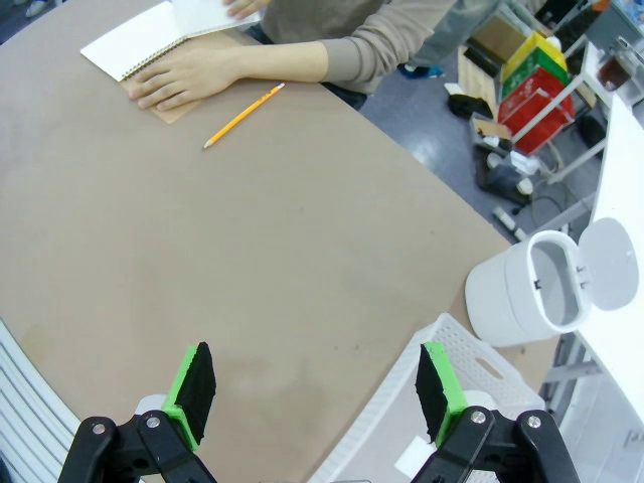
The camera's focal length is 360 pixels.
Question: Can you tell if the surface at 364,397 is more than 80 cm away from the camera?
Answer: nope

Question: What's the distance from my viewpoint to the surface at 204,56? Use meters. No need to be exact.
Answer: 0.47 m

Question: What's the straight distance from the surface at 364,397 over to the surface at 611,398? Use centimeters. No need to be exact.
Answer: 152 cm

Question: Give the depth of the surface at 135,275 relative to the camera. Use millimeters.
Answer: 402 mm

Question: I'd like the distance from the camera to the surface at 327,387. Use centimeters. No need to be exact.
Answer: 42 cm

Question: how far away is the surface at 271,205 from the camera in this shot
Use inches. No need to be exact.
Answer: 19 in

